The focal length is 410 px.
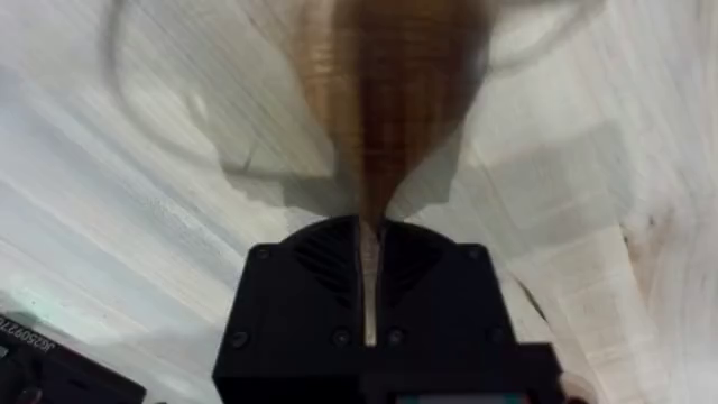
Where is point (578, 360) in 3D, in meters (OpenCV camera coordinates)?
(0.156, 0.120, 0.298)

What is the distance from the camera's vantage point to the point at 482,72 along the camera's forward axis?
0.162 metres

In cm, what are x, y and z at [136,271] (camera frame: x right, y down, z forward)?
(-12.6, 4.2, 22.7)

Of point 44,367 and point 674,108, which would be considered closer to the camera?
point 674,108

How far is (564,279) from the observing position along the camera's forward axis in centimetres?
24.1

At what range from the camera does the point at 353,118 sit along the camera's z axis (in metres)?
0.182

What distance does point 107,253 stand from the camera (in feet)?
0.715

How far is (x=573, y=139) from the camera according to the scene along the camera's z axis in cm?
18.2

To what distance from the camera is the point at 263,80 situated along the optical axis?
16.1cm

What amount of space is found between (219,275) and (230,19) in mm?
141

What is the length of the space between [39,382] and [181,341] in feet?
0.316

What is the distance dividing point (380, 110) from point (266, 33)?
0.182 ft

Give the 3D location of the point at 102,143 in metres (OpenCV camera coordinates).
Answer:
(-0.113, -0.023, 0.177)

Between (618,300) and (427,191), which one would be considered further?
(618,300)

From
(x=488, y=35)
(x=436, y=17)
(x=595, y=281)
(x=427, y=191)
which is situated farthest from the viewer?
(x=595, y=281)

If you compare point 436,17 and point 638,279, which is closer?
point 436,17

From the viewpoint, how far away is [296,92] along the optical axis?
16.5 centimetres

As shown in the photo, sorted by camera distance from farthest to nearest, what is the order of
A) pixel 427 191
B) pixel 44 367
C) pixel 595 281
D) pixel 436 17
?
pixel 44 367, pixel 595 281, pixel 427 191, pixel 436 17

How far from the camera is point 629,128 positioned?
0.179 meters

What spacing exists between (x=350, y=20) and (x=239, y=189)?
0.298ft

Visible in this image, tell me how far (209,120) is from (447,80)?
10.3cm

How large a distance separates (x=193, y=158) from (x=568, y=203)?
0.593ft

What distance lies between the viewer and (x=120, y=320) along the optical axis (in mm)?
254
